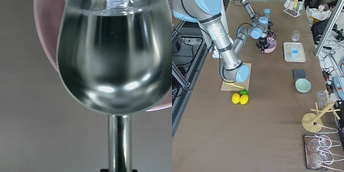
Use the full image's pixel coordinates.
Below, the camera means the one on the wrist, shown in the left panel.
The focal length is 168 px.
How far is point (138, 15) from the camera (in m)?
0.15
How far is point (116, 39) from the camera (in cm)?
14.8
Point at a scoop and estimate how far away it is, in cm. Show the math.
Location: (118, 65)
Edges: (65, 87), (171, 87)
Size in pixels = 171 − 65 = 106 px
Physical size ≈ 8.2 cm
Distance from the camera = focal length × physical size / size in pixels = 168 × 8.2 / 106 = 13.0 cm
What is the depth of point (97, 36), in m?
0.15
